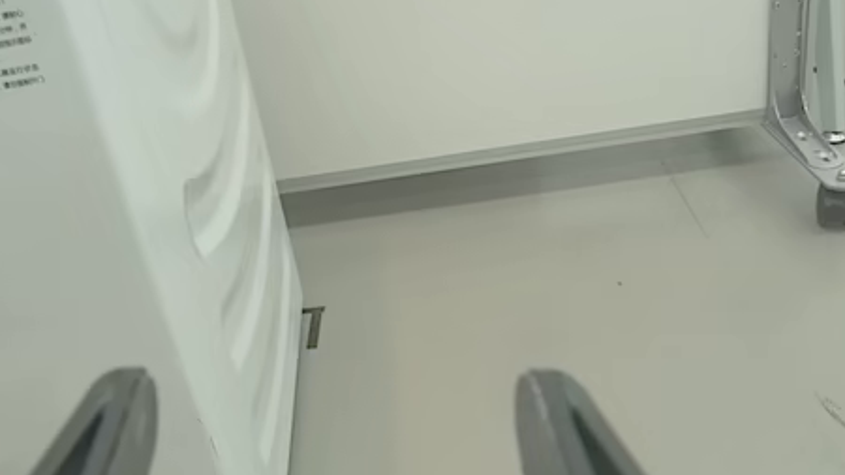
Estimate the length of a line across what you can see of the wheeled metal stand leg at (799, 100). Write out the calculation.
Real span ≈ 24.5 cm
Edge pixels: (770, 0), (837, 227)
Span in the image = √((837 − 770)² + (227 − 0)²) = 237 px
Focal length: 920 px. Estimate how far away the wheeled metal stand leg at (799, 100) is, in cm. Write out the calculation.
Distance = focal length × real span ÷ span in the image = 920 × 24.5 ÷ 237 = 95.1 cm
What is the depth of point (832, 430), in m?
0.69
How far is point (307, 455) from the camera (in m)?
0.78
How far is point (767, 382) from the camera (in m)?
0.75
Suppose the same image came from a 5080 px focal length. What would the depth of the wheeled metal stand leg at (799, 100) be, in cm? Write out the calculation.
Distance = focal length × real span ÷ span in the image = 5080 × 24.5 ÷ 237 = 525.1 cm
